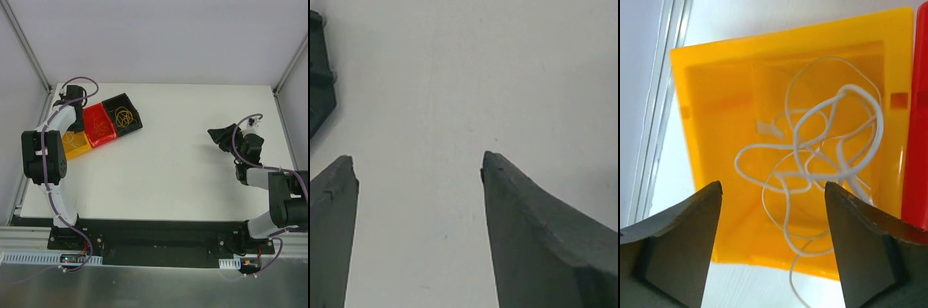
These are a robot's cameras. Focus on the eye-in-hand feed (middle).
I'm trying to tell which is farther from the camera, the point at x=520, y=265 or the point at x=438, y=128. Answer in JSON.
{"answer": "point at x=438, y=128"}

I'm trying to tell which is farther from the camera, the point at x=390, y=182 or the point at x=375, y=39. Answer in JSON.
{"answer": "point at x=375, y=39"}

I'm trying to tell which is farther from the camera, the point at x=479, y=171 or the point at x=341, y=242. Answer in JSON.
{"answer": "point at x=479, y=171"}

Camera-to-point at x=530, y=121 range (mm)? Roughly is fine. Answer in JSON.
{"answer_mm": 278}

